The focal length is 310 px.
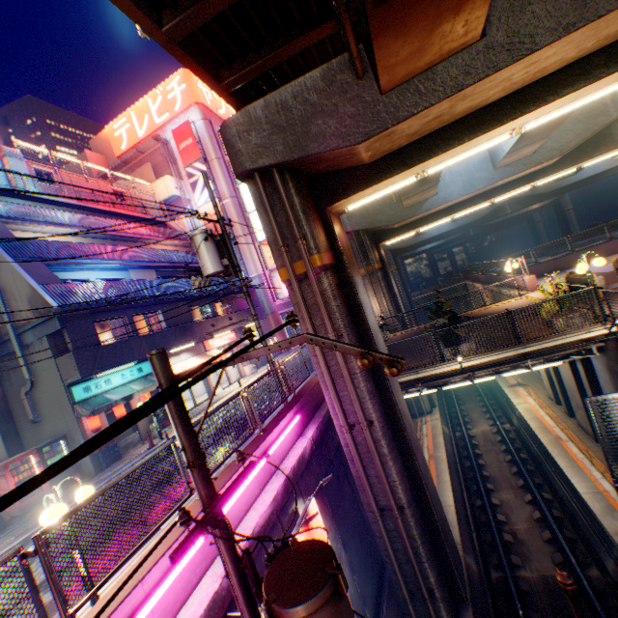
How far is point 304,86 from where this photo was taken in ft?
24.6

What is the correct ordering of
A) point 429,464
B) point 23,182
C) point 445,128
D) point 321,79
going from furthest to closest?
point 23,182
point 429,464
point 445,128
point 321,79

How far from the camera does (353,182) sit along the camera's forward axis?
8.77 metres

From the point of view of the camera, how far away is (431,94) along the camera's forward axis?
666cm

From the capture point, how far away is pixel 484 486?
14.9m

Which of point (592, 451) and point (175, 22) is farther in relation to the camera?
point (592, 451)

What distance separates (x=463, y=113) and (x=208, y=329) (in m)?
19.0

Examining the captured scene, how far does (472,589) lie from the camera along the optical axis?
10.1m

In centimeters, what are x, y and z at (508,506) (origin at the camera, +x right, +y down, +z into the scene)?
(870, 861, 1348)

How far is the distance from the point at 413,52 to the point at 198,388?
24836 millimetres

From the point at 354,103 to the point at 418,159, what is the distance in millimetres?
2243

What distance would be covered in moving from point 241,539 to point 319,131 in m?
8.01

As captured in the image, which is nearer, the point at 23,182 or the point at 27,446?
the point at 27,446

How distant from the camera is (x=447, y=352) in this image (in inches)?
458

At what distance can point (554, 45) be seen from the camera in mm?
6008

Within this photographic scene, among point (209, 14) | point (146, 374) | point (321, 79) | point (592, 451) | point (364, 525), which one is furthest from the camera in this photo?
point (146, 374)

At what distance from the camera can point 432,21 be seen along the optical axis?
5.46 meters

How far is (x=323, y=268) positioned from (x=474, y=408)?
20.2 meters

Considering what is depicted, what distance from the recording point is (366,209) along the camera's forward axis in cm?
2084

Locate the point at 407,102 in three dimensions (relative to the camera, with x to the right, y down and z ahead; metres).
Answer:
(2.16, -4.55, 6.82)

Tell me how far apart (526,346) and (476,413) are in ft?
44.7

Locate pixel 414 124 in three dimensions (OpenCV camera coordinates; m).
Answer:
(2.46, -4.30, 7.18)
